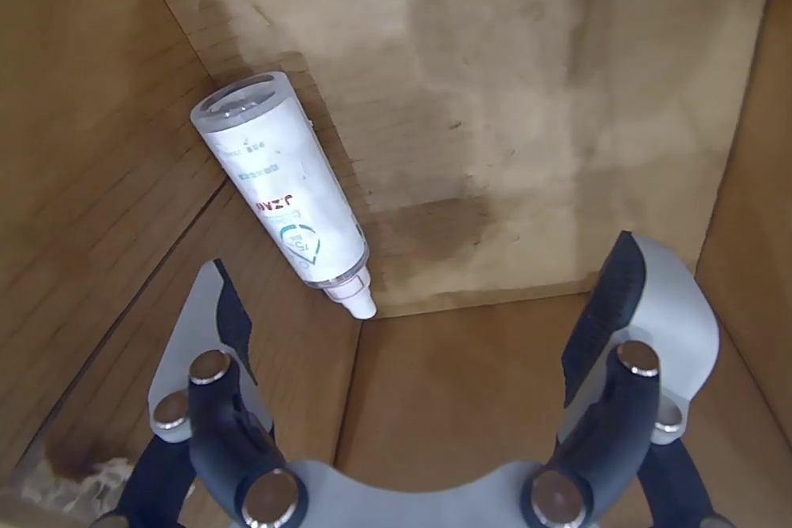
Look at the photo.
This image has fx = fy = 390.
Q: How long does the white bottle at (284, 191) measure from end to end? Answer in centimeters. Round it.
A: 14 cm.
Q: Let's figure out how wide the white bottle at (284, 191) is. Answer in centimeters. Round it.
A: 4 cm.
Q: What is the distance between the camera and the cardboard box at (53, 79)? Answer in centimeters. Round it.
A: 10 cm.
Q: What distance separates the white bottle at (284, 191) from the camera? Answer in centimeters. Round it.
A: 16 cm.
